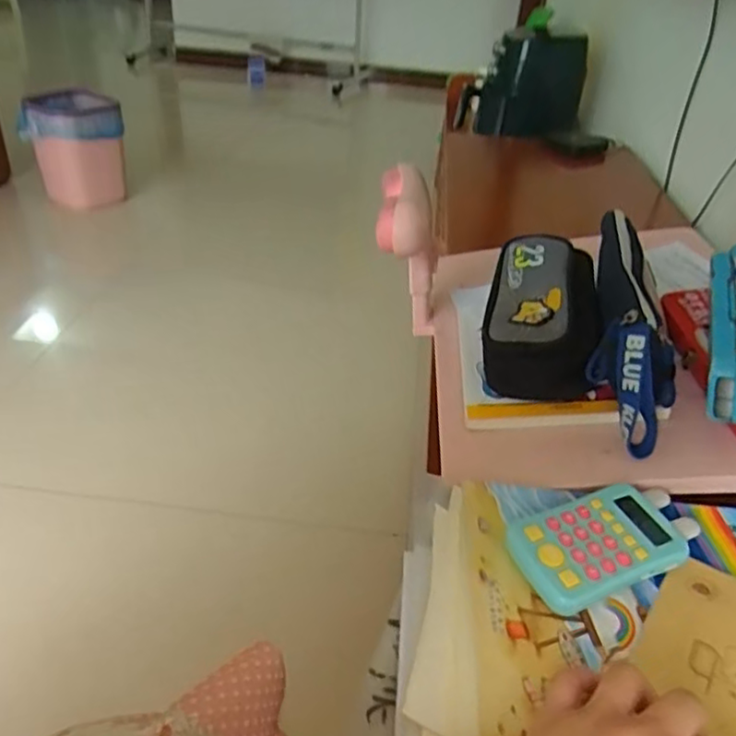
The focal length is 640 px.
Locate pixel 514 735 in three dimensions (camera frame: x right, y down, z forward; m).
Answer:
(0.078, 0.195, 0.340)

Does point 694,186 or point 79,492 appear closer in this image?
point 79,492

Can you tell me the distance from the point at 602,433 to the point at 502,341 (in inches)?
4.41

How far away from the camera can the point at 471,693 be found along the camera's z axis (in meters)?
0.35

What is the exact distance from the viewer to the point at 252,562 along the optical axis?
1024 mm

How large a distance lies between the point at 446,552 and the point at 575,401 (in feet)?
0.68

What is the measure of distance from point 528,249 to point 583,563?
0.36m

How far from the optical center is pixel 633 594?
421mm

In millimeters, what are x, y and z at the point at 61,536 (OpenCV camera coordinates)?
(-496, 272, 1033)

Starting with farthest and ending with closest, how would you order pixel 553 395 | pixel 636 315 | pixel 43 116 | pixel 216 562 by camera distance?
pixel 43 116 → pixel 216 562 → pixel 553 395 → pixel 636 315

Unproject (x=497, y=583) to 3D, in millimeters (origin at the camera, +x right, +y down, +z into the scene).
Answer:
(85, 141, 418)

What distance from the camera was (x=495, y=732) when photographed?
340 mm

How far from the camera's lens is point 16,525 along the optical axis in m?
1.02

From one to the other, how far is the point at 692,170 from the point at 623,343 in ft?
2.87

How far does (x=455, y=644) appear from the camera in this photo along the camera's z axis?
1.237ft

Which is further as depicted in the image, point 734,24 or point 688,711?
point 734,24

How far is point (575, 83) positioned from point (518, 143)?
0.54 meters

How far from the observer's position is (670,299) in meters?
0.64

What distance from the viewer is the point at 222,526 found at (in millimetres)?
1035

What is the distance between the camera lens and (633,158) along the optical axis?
1.41 metres

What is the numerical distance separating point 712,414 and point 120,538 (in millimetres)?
905

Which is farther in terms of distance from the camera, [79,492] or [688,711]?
[79,492]

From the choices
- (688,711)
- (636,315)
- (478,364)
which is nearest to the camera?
(688,711)
